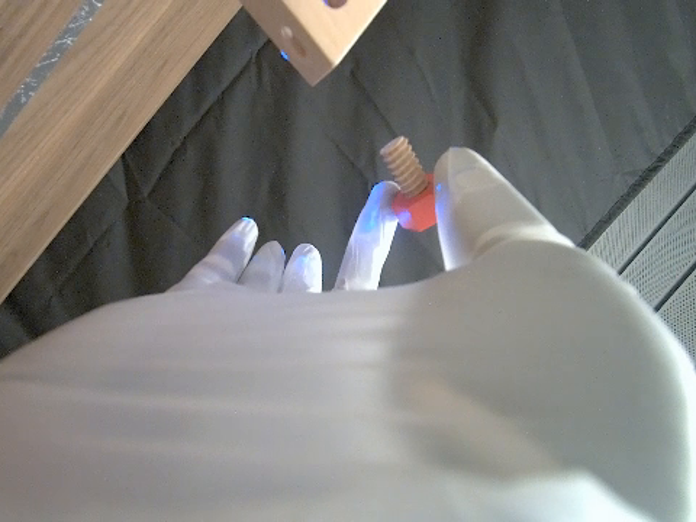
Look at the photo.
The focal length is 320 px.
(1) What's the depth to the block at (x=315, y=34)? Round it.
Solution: The block at (x=315, y=34) sits about 10 centimetres away.
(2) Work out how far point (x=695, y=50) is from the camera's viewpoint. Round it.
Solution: About 81 centimetres.
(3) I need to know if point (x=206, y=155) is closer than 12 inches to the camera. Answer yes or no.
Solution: no
